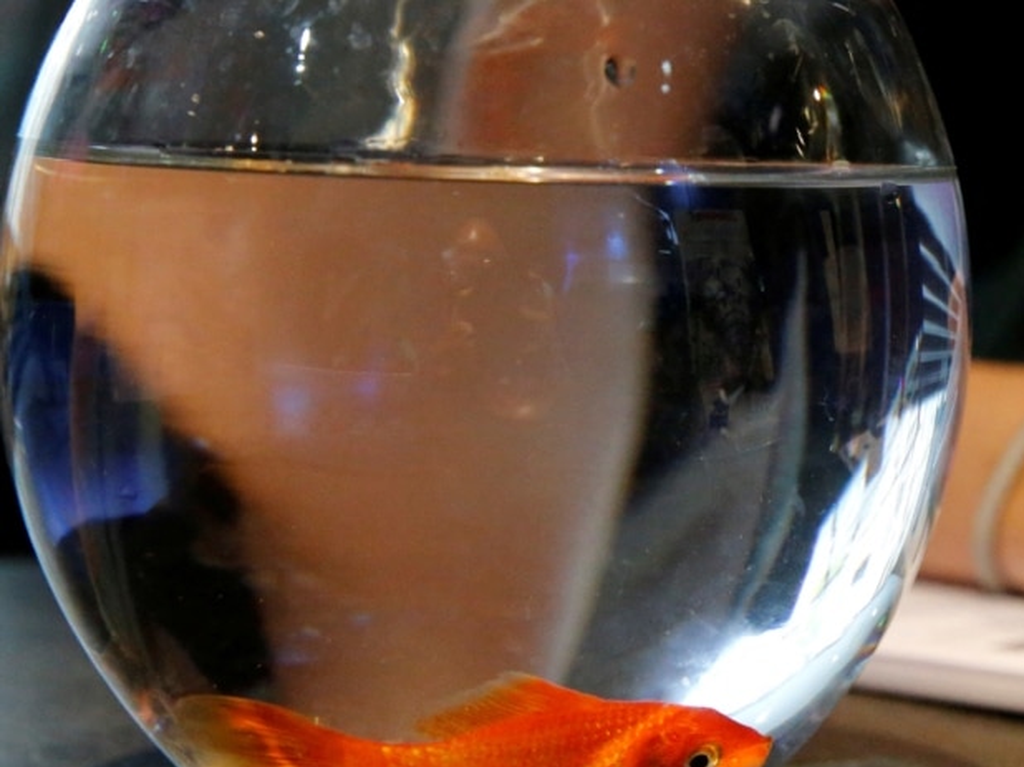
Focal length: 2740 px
Operator: How far off is the silver bracelet from whoever took this picture (mm)?
Robot: 550 millimetres
Operator: Could you estimate how far the goldfish at (x=478, y=761) is from the camera (mm)?
Robot: 335 millimetres
